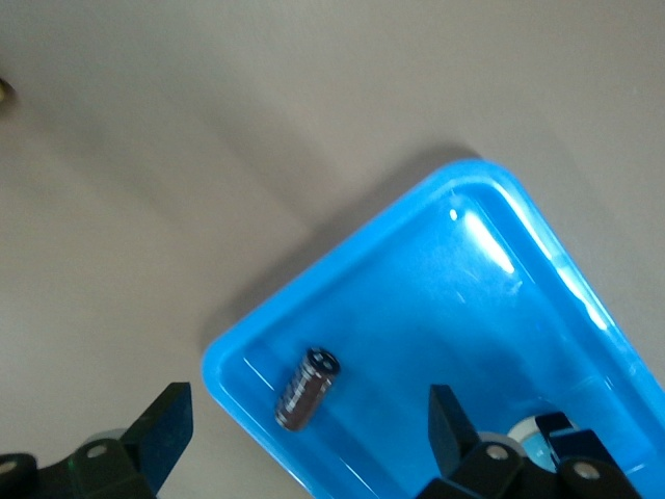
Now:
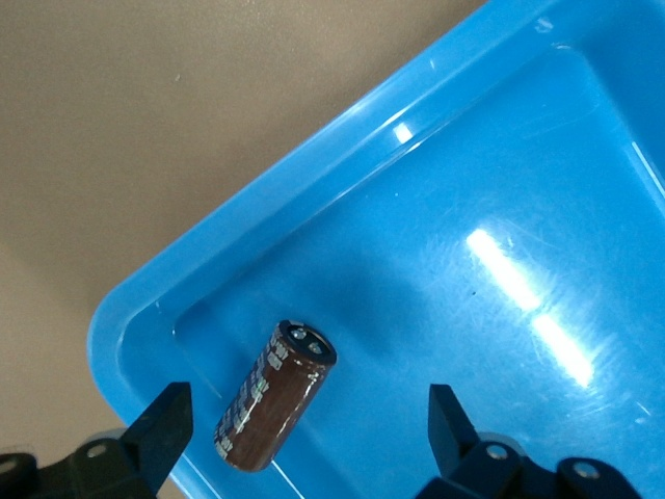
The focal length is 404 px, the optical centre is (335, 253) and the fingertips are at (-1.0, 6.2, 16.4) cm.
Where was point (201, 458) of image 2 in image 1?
[268, 425]
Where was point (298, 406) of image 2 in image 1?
[320, 396]
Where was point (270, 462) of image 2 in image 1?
[307, 426]
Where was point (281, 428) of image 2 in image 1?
[311, 408]
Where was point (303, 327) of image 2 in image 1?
[320, 352]
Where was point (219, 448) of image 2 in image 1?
[278, 420]
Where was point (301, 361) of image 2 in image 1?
[320, 374]
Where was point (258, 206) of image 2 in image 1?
[292, 298]
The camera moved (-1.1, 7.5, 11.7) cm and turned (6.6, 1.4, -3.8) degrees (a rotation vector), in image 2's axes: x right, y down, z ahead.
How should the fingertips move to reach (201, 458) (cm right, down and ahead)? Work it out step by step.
Same point in image 1: (268, 425)
Lens distortion: small
With the camera's turn undone = (268, 425) rotated by (-6.6, -1.4, 3.8) degrees = (240, 478)
Disparity in x = 240 - 201 = 39 px
Pixels from centre = 240 - 335 = -95 px
Depth = (focal length × move right - pixels from centre × move ahead) / disparity = (404 × (-1.1) - (-95) × 11.7) / 39 = (-444.4 - (-1111.5)) / 39 = 667.1 / 39 = 17.1 cm
Right of the camera ≈ -5.8 cm
Down from the camera ≈ 8.8 cm
Offset = (right, down, depth) - fingertips = (-5.8, 8.8, 17.1) - (-1.0, 6.2, 16.4) = (-4.8, 2.6, 0.7) cm
Between the fingers? no
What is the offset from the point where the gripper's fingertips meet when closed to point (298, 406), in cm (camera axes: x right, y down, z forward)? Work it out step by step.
Same point in image 1: (320, 396)
Lens distortion: small
With the camera's turn undone = (320, 396) rotated by (-6.6, -1.4, 3.8) degrees = (298, 449)
Disparity in y = 449 - 406 = 43 px
Pixels from centre = 449 - 253 = 196 px
Depth = (focal length × move down - pixels from centre × move ahead) / disparity = (404 × 7.5 - 196 × 11.7) / 43 = (3030 - 2293.2) / 43 = 736.8 / 43 = 17.1 cm
Right of the camera = (x - centre x) × depth / focal length = (298 - 335) × 17.1 / 404 = -1.6 cm
Down from the camera = (y - centre y) × depth / focal length = (406 - 253) × 17.1 / 404 = 6.5 cm
Offset = (right, down, depth) - fingertips = (-1.6, 6.5, 17.1) - (-1.0, 6.2, 16.4) = (-0.6, 0.3, 0.7) cm
Between the fingers? maybe
